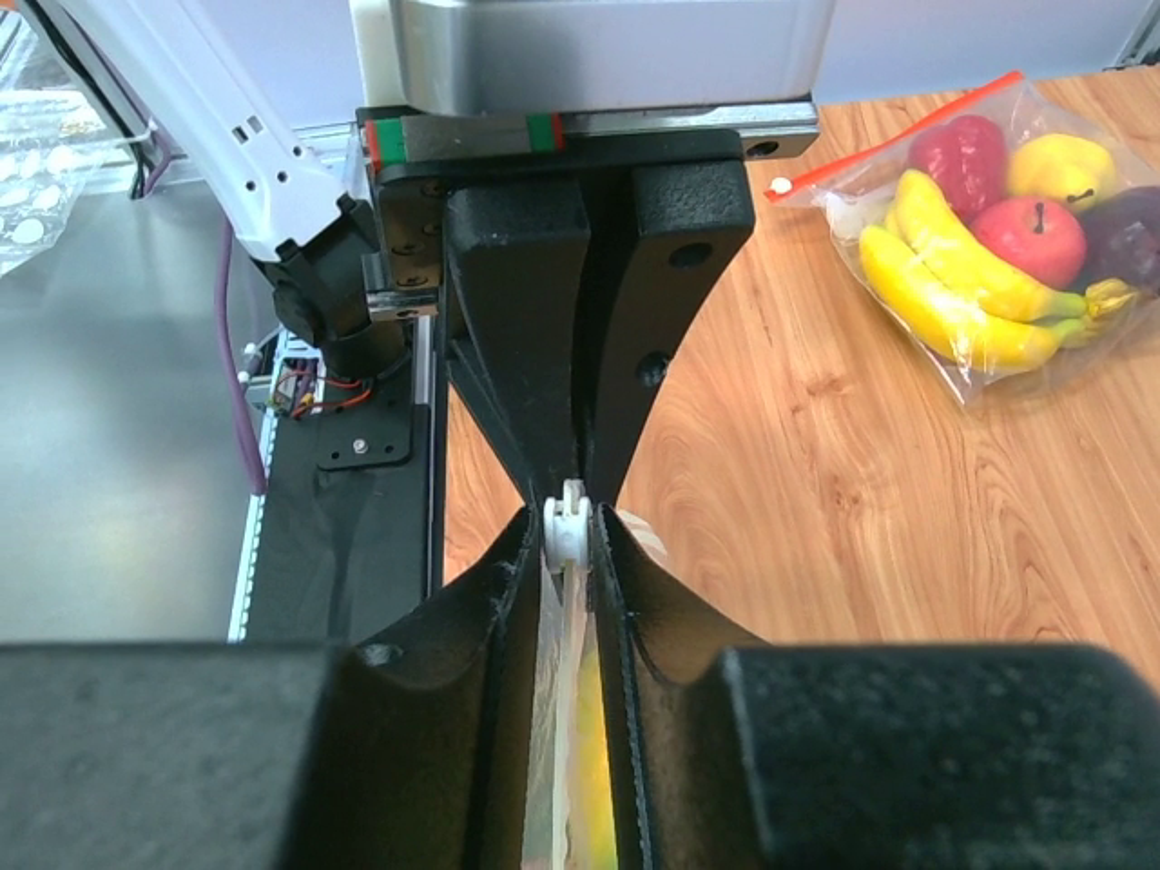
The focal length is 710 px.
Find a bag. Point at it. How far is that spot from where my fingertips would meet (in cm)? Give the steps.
Where the fingertips would meet: pixel (567, 528), depth ≈ 14.9 cm
Bag: pixel (1001, 225), depth ≈ 49.2 cm
Forward = object depth - fingertip depth = 49.2 - 14.9 = 34.3 cm
Right of the fingertips ≈ 30.5 cm
Down from the fingertips ≈ -16.7 cm
Distance = √(forward² + right² + down²) = √(34.3² + 30.5² + (-16.7)²) = 48.8 cm
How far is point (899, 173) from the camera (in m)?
0.551
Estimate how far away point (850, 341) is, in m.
0.532
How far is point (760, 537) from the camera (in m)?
0.461
